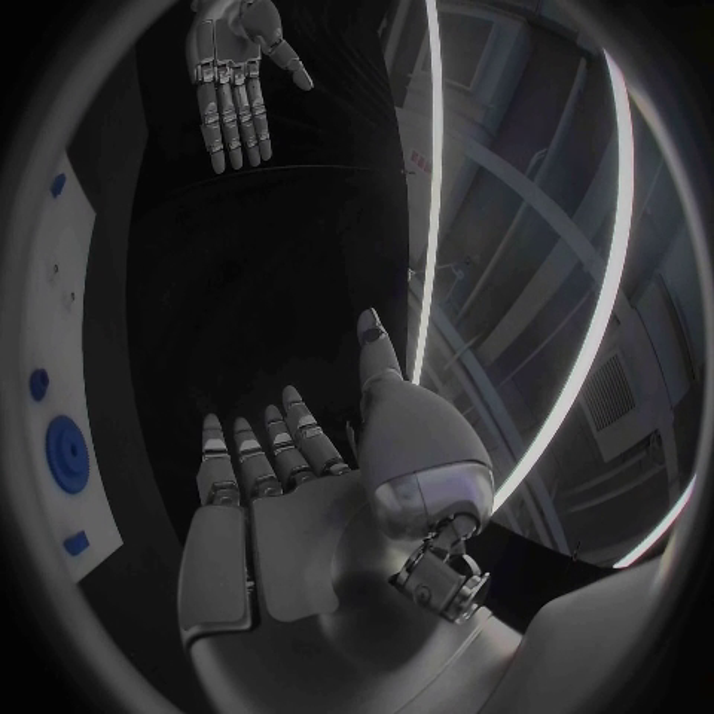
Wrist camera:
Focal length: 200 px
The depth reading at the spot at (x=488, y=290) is 1.60 m.
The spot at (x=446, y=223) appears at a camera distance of 1.73 m.
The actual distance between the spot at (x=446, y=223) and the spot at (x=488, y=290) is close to 0.68 m.
